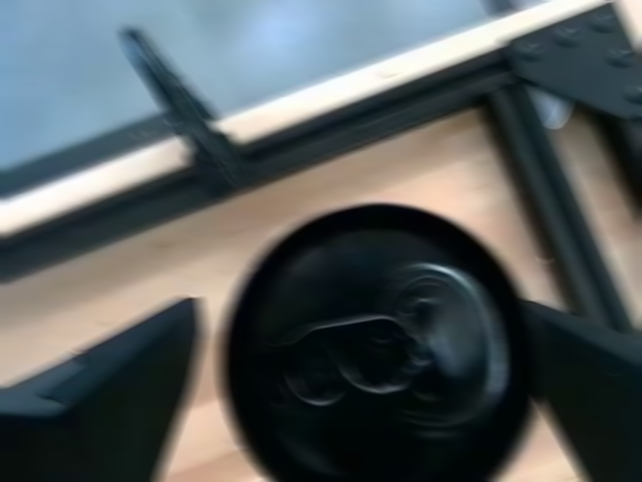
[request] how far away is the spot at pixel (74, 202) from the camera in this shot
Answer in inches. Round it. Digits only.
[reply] 9
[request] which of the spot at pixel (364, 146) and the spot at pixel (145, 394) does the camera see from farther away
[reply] spot at pixel (364, 146)
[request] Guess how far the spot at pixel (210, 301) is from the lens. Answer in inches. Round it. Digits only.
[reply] 9
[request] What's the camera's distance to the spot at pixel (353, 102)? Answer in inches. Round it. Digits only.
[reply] 9
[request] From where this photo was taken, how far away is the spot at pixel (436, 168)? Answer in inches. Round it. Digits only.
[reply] 9
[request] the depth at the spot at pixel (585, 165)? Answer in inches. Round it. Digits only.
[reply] 9
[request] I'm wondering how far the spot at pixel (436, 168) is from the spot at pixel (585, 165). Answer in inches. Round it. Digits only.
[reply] 3
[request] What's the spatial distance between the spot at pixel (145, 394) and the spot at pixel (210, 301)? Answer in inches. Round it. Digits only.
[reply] 6
